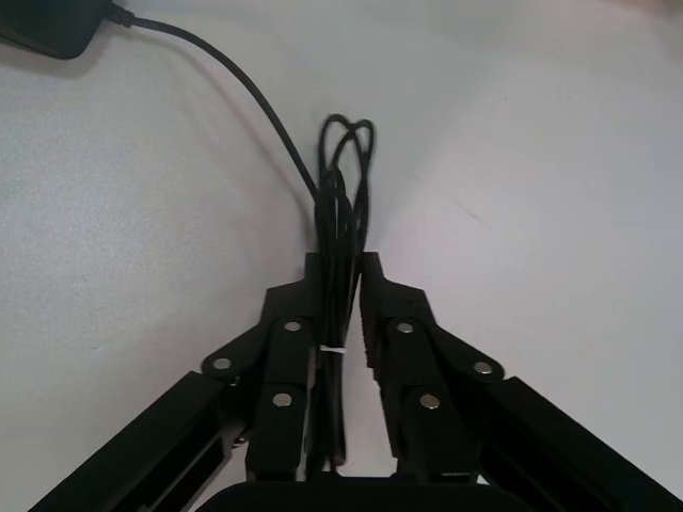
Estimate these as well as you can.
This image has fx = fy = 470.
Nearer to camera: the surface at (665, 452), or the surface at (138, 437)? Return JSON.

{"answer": "surface at (138, 437)"}

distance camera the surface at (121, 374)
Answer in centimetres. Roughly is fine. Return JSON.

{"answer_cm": 17}

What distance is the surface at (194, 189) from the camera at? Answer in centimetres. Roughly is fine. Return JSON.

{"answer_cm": 19}

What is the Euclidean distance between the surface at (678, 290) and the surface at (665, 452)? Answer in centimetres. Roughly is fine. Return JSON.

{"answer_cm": 9}

